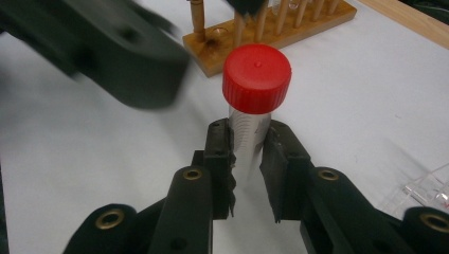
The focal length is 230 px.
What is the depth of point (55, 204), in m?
0.187
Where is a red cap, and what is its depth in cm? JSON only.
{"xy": [256, 69], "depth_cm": 5.6}
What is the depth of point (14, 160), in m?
0.209
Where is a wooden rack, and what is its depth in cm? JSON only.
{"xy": [277, 30], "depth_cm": 27.8}
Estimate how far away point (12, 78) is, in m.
0.266
